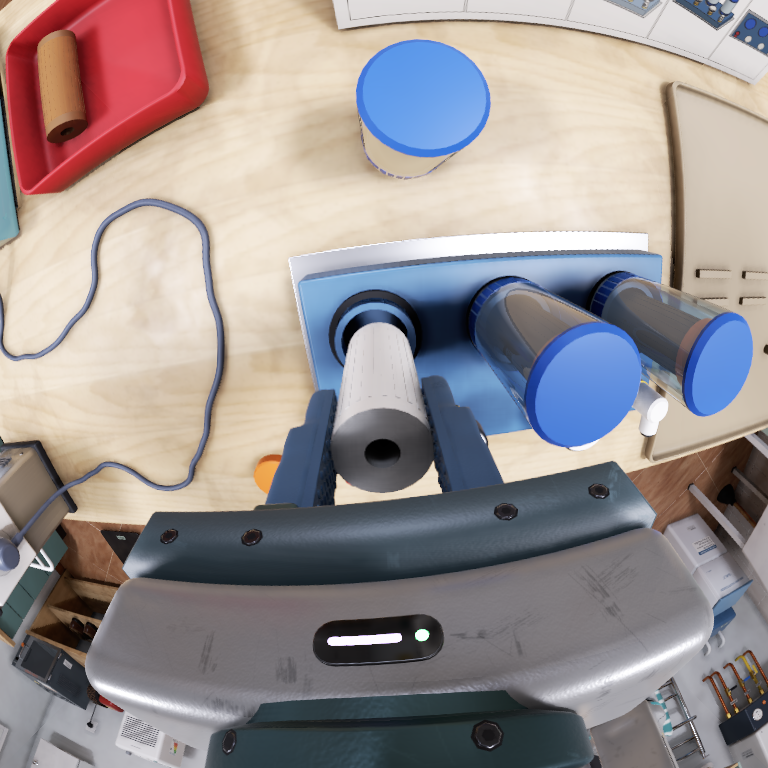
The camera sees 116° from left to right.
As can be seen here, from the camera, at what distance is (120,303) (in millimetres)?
262

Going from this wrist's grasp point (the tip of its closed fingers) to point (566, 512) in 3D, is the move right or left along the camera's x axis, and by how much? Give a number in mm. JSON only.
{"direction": "right", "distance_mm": 36}

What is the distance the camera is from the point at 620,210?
241mm

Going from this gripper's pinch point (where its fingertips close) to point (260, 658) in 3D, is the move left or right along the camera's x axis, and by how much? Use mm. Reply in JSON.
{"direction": "left", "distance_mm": 17}

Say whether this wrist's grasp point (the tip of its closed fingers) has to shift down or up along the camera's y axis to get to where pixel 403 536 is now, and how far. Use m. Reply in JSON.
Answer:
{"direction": "down", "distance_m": 0.020}

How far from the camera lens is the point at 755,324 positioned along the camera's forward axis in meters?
0.276

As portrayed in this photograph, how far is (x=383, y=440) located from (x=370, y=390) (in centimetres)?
2.5

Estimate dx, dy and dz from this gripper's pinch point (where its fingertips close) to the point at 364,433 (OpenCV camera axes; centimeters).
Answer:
(-0.5, 0.8, -3.8)

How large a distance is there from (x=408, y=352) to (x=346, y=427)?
0.075 meters

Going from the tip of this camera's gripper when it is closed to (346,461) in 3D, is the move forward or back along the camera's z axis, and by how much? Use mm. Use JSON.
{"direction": "back", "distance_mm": 33}

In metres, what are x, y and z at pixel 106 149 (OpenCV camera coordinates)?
(-0.204, -0.172, 0.188)

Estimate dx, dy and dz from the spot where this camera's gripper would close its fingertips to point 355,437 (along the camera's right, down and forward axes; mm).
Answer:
(-8, 10, -37)

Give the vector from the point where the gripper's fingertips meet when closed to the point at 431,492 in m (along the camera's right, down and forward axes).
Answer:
(0.047, 0.095, 0.187)

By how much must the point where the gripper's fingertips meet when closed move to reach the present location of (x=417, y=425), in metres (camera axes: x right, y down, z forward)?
(0.013, 0.005, -0.039)

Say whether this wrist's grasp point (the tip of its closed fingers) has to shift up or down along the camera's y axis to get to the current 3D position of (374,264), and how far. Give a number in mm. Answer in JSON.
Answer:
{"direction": "up", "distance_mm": 91}

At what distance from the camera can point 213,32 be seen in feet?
0.573

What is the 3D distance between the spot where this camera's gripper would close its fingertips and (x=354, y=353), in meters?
0.030

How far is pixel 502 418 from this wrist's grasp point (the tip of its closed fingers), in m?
0.145

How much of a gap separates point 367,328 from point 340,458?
95 mm

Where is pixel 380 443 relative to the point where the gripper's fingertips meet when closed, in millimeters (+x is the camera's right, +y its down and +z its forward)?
(0, 15, -17)
